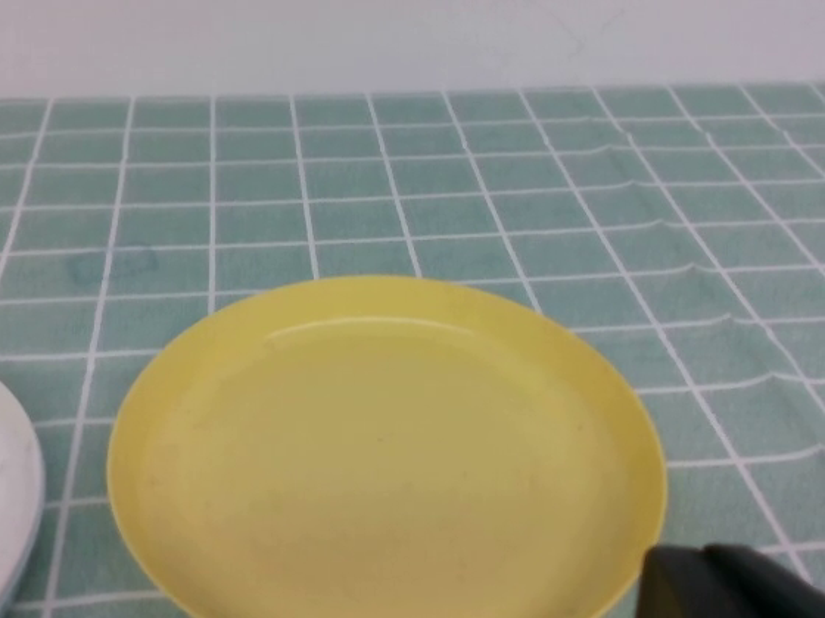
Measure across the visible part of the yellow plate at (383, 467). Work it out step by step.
Physical size ~ 18.7 cm
Edge pixels: (109, 446), (664, 512)
Size in the image = sqrt((664 - 109)**2 + (512 - 446)**2) = 559 px
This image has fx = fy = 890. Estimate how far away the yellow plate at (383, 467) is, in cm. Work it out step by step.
Distance from the camera = focal length * physical size / size in the image = 890 * 18.7 / 559 = 29.8 cm
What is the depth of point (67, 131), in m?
0.487
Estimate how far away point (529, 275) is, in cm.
40.9
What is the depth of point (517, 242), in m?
0.428
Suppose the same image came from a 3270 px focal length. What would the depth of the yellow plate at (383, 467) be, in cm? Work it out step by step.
Distance from the camera = focal length * physical size / size in the image = 3270 * 18.7 / 559 = 109.4 cm
